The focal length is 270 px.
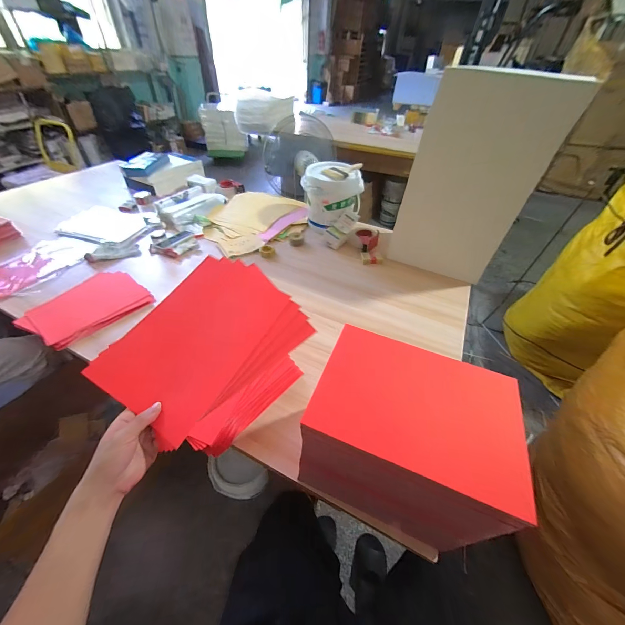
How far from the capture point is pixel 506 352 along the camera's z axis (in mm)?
1841

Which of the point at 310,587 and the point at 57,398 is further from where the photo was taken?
the point at 57,398

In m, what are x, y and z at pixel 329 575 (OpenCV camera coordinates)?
(0.034, 0.507, 0.528)

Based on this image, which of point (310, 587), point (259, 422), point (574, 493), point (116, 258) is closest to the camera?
point (310, 587)

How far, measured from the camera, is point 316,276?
3.808 ft

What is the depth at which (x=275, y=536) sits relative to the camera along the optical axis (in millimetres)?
545

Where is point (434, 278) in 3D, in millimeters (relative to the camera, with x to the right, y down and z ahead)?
(488, -136, 1095)

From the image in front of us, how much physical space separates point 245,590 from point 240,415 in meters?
0.298

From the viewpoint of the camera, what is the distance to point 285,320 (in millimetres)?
480

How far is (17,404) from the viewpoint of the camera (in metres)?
1.044

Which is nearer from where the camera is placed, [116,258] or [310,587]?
[310,587]

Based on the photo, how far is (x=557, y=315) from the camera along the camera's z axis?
1.539 metres

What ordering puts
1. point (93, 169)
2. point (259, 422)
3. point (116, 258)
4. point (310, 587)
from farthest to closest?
point (93, 169), point (116, 258), point (259, 422), point (310, 587)

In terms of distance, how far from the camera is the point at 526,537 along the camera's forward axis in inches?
40.48

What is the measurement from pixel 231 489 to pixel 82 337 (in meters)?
0.770

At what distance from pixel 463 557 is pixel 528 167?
4.789 ft

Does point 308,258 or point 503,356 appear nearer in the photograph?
point 308,258

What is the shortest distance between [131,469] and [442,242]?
1.145 meters

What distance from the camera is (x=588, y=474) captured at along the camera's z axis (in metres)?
0.830

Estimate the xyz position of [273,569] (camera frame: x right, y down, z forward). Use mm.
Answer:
(-71, 469, 501)

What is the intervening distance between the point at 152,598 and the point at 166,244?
1362 millimetres

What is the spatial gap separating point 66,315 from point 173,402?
701 millimetres

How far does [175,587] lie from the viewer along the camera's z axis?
1022mm
